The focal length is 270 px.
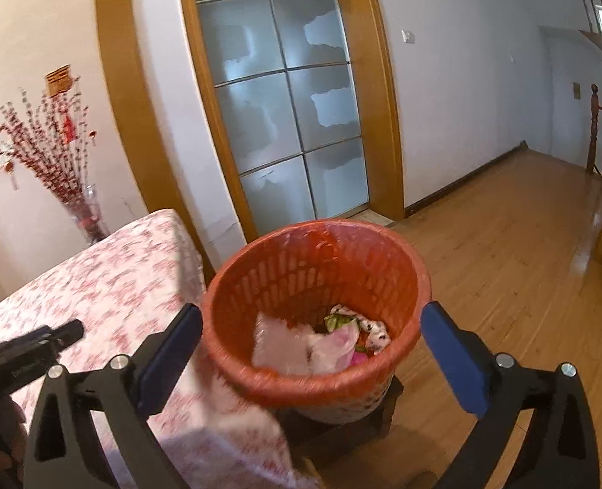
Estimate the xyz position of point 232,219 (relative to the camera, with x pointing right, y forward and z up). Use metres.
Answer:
(-0.314, 1.186, 0.111)

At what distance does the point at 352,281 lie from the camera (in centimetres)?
44.8

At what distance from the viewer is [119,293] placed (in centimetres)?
35.6

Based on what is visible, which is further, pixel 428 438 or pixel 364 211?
pixel 364 211

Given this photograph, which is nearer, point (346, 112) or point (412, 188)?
point (346, 112)

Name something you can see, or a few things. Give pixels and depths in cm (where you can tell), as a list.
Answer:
- low dark stand (357, 418)
- basket (245, 283): 39.9 cm
- draped cloth (111, 279): 39.8 cm

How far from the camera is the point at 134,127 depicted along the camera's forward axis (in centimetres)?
80.4

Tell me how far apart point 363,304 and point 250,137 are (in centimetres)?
119.3

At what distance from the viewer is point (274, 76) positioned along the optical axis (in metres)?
1.247

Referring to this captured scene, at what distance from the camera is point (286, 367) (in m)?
0.352

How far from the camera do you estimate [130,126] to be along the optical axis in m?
0.792

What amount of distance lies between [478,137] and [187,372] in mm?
2601

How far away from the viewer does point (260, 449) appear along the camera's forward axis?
191 millimetres

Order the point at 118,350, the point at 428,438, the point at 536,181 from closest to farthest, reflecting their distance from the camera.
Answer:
1. the point at 118,350
2. the point at 428,438
3. the point at 536,181

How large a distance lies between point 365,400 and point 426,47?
1917mm

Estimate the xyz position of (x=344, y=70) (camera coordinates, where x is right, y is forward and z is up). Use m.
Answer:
(0.261, 1.397, 1.085)

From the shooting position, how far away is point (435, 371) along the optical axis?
32.64 inches
